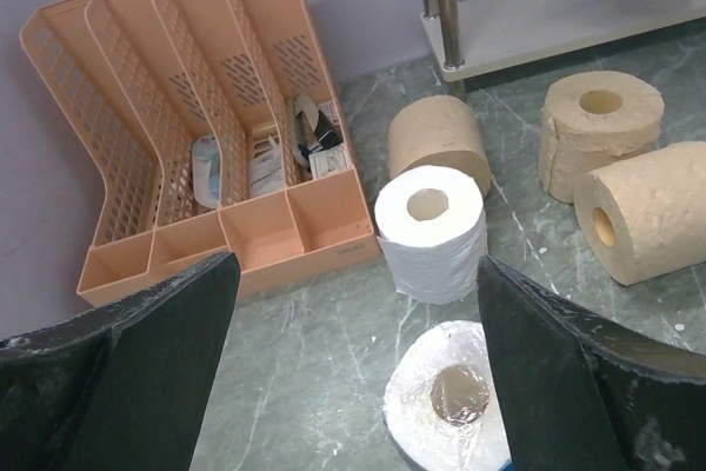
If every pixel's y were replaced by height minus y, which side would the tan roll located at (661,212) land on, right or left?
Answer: right
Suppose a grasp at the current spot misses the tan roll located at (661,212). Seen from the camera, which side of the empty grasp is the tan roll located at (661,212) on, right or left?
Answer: right
